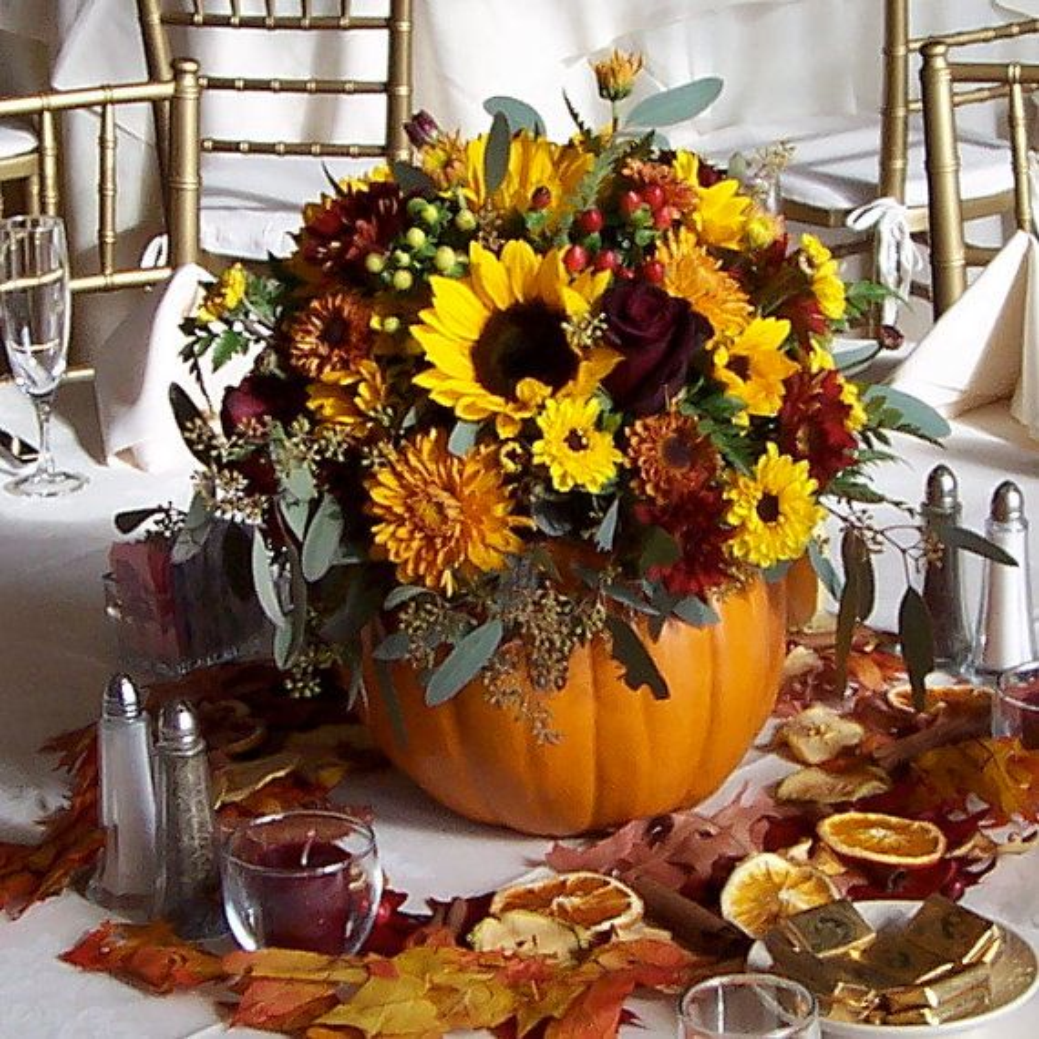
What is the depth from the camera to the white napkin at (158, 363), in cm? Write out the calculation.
Edge pixels: (212, 277), (106, 462)
True size across the view: about 13.6 cm
Size in the image = sqrt((212 - 106)^2 + (462 - 277)^2) = 213 px
Focal length: about 4270 px
Depth = focal length * true size / size in the image = 4270 * 13.6 / 213 = 272.6 cm
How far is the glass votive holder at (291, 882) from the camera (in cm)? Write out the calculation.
Edge pixels: (220, 880), (383, 880)
True size across the view: about 7.6 cm
Size in the image = 383 - 220 = 163 px
Depth = focal length * true size / size in the image = 4270 * 7.6 / 163 = 199.1 cm
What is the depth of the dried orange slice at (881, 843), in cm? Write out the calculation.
Edge pixels: (816, 828), (945, 851)
True size across the view: about 6.4 cm
Size in the image = sqrt((945 - 816)^2 + (851 - 828)^2) = 131 px
Depth = focal length * true size / size in the image = 4270 * 6.4 / 131 = 208.6 cm
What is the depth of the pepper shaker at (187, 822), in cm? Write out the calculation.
Edge pixels: (173, 702), (194, 940)
True size across the view: about 11.4 cm
Size in the image = sqrt((194 - 173)^2 + (940 - 702)^2) = 239 px
Depth = focal length * true size / size in the image = 4270 * 11.4 / 239 = 203.7 cm
